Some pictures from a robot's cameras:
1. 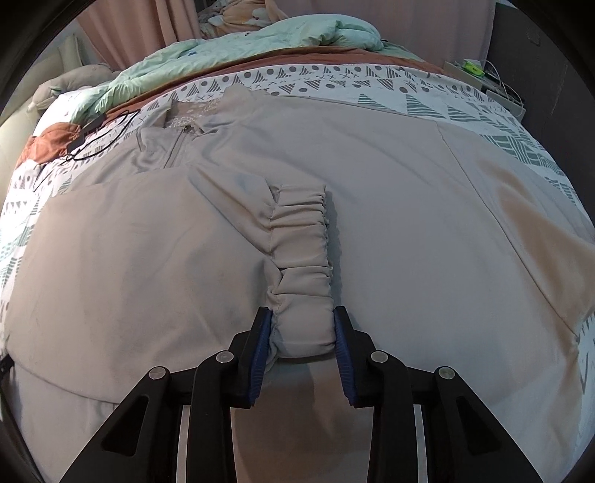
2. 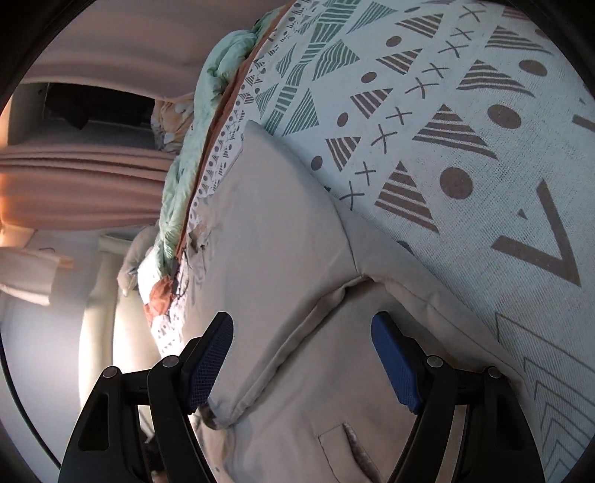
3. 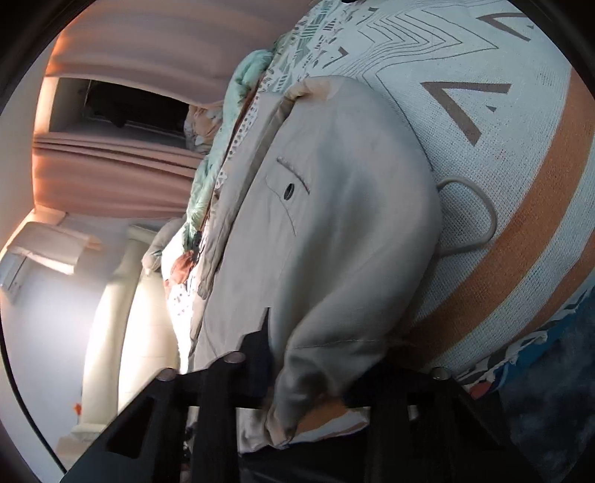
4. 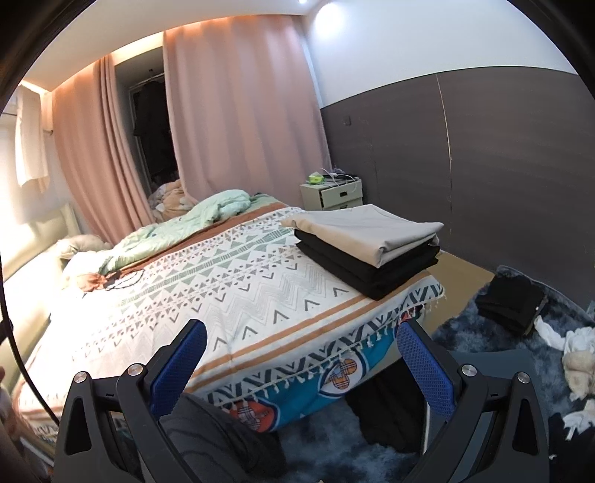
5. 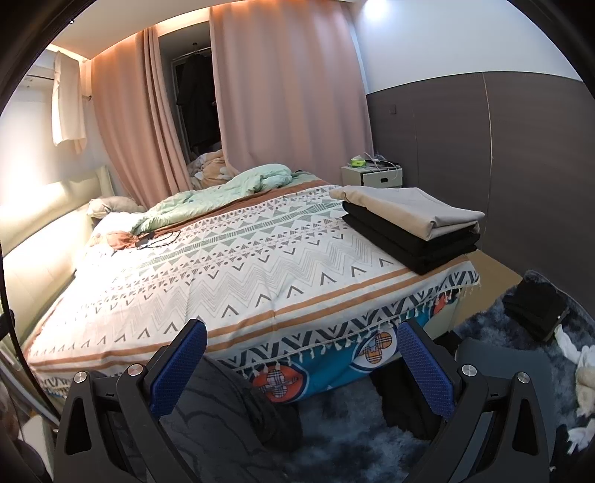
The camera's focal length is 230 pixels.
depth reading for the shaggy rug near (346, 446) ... 0.525 m
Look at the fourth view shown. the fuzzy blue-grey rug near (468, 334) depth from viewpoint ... 0.764 m
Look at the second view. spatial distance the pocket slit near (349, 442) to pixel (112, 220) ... 2.037 m
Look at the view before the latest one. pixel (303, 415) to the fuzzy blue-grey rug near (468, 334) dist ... 0.762 m
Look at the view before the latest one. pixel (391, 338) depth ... 0.599 m
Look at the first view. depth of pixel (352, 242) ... 0.149 m
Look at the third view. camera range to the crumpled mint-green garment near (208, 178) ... 1.137 m
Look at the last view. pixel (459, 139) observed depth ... 1.090 m
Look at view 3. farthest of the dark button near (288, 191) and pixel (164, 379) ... The dark button near (288, 191)
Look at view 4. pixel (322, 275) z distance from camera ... 0.669 m
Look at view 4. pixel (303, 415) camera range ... 0.574 m
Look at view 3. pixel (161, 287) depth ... 1.471 m
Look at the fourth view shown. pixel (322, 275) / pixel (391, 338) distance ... 0.277 m
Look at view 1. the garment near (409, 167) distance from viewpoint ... 0.193 m
